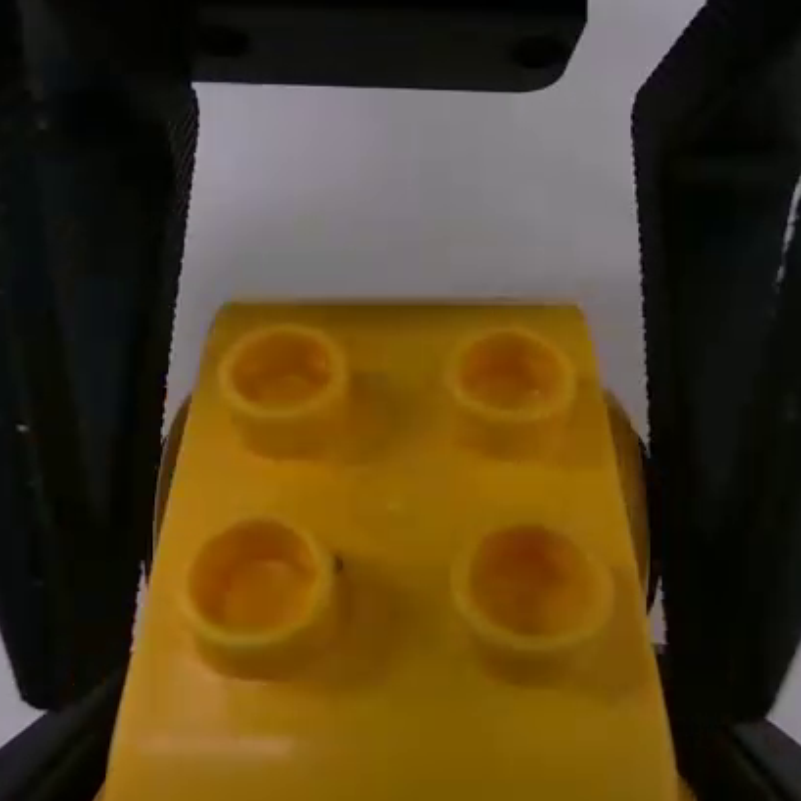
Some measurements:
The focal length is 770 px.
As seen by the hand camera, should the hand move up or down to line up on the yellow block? up
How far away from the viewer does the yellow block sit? approx. 0.05 metres
